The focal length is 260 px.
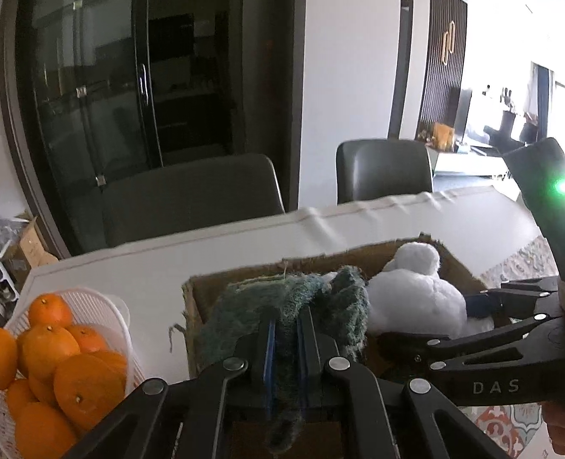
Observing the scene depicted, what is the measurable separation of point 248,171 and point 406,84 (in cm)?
281.1

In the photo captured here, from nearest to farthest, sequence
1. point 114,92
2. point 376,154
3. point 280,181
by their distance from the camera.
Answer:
1. point 376,154
2. point 114,92
3. point 280,181

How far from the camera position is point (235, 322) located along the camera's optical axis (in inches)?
4.81

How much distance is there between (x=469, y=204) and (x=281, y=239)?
569mm

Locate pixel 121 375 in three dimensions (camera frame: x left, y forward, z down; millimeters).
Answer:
(149, 178, 131)

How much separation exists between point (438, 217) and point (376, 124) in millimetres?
1080

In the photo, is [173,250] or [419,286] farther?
[173,250]

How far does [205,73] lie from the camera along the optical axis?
2501 mm

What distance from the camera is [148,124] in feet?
3.603

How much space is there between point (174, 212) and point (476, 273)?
23.52 inches

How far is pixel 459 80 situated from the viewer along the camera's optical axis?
2.153 m

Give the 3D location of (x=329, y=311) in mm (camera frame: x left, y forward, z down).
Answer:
(-22, 116, 38)

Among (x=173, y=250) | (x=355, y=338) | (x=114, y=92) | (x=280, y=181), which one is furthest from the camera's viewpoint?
(x=280, y=181)

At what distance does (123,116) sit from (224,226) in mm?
1026

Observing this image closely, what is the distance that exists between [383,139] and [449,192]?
25.7 cm

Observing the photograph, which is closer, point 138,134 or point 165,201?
point 165,201

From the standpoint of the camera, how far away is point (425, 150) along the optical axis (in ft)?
2.360

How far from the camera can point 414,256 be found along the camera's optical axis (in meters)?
0.172

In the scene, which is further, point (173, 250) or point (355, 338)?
point (173, 250)

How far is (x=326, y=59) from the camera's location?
3.637 ft

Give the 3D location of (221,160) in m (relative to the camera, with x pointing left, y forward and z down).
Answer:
(0.118, 0.491, -0.136)

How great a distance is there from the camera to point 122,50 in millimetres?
842

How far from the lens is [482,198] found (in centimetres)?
66.2
